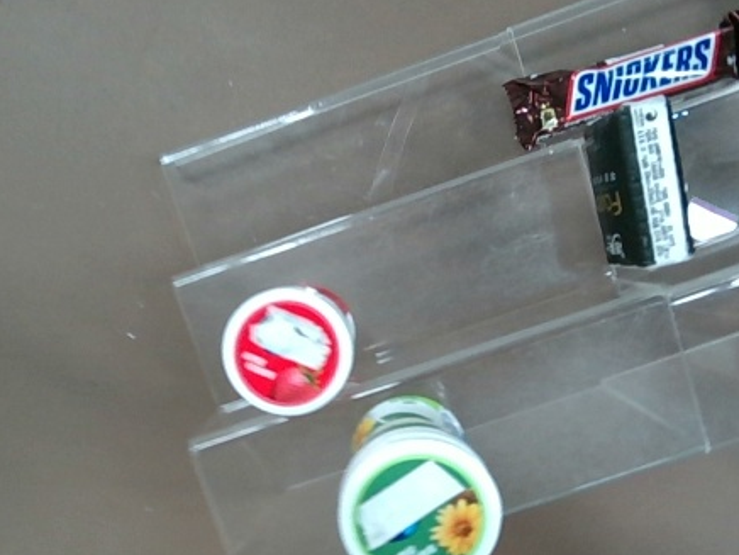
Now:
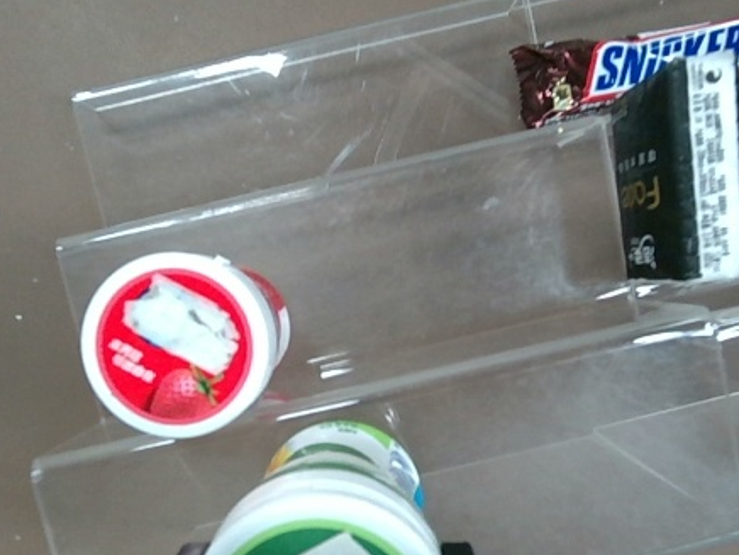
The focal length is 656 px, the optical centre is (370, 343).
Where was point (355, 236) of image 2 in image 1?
[396, 253]
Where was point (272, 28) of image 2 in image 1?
[308, 82]
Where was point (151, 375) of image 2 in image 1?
[274, 375]
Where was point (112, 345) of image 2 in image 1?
[244, 356]
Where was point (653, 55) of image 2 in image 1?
[619, 77]
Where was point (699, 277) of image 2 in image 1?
[654, 263]
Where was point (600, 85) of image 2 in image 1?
[578, 106]
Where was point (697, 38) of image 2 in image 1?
[653, 59]
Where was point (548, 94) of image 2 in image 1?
[537, 116]
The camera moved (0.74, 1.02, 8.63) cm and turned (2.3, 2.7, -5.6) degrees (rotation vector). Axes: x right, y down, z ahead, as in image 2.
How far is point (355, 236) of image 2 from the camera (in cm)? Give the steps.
Match in image 1: (396, 253)
Lens distortion: small
With the camera's turn undone = (396, 253) rotated by (-2.3, -2.7, 5.6) degrees = (372, 281)
Parallax in y = 281 - 236 = 45 px
Pixels from centre = 281 - 343 = -62 px
Depth = (focal length × move down - pixels from centre × move ahead) / parallax = (656 × 1.02 - (-62) × 8.63) / 45 = (669.12 - (-535.06)) / 45 = 1204.18 / 45 = 26.8 cm
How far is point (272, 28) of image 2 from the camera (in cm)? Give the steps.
Match in image 1: (308, 82)
Lens distortion: small
With the camera's turn undone = (308, 82) rotated by (-2.3, -2.7, 5.6) degrees = (302, 105)
Parallax in y = 105 - 28 = 77 px
Pixels from centre = 105 - 343 = -238 px
Depth = (focal length × move down - pixels from centre × move ahead) / parallax = (656 × 1.02 - (-238) × 8.63) / 77 = (669.12 - (-2053.94)) / 77 = 2723.06 / 77 = 35.4 cm
